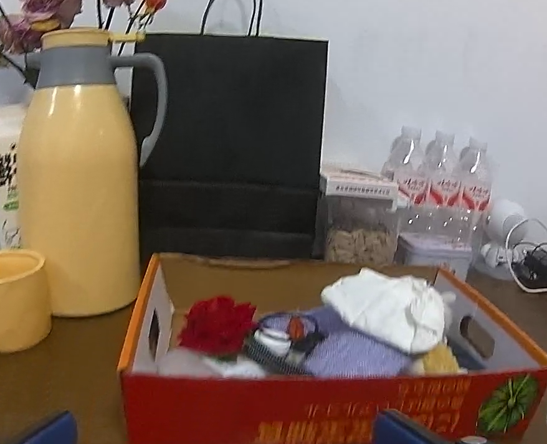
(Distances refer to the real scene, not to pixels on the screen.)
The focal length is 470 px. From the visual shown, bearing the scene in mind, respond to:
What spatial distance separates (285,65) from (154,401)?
18.07 inches

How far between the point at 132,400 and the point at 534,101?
82.7cm

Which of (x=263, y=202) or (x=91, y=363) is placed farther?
(x=263, y=202)

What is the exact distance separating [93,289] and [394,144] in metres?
0.515

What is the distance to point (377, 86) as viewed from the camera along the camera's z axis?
2.356 feet

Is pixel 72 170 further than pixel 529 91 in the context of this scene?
No

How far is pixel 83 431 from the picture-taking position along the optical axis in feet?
0.971

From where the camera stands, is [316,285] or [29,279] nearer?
[29,279]

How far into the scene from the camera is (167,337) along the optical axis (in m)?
0.435

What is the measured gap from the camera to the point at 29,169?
43.5cm

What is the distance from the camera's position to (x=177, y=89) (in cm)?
58.8

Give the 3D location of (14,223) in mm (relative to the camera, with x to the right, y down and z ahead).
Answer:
(-323, -8, 523)

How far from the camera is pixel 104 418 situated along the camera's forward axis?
31.6 centimetres

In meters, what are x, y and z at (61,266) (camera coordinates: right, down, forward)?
(-0.222, 0.042, 0.452)

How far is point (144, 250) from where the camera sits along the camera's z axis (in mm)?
620

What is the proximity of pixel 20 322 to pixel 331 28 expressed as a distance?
0.600 meters

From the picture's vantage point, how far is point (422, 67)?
0.716 metres

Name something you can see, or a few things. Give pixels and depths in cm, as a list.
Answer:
- yellow thermos jug [81, 182]: 44.6 cm
- yellow mug [0, 300]: 37.1 cm
- purple cloth [346, 359]: 32.8 cm
- orange-red cardboard box [309, 410]: 28.1 cm
- black paper bag [232, 145]: 60.7 cm
